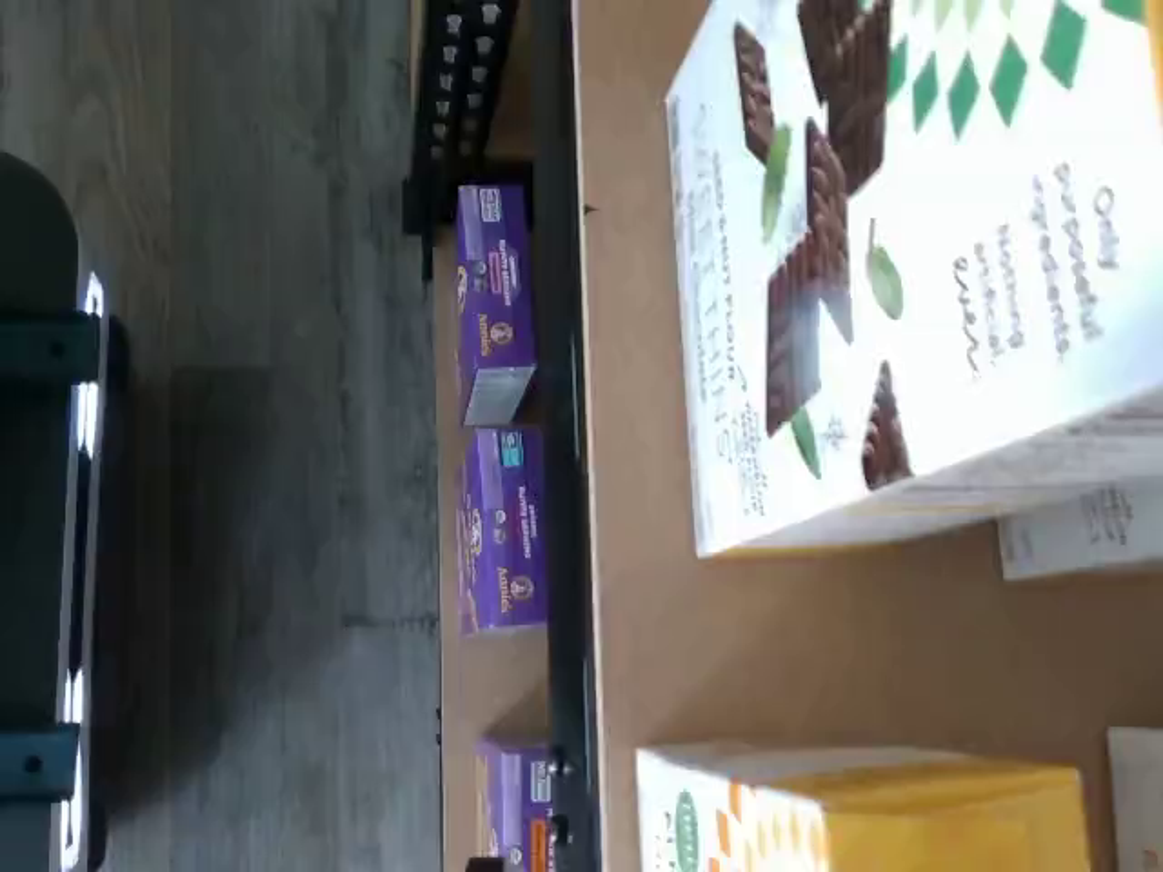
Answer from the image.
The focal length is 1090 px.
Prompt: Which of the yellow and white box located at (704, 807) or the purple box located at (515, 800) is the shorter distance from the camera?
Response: yellow and white box

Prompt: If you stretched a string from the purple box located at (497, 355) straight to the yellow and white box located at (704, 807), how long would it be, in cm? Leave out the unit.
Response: 57.6

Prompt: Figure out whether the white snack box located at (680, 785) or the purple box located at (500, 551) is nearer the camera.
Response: white snack box

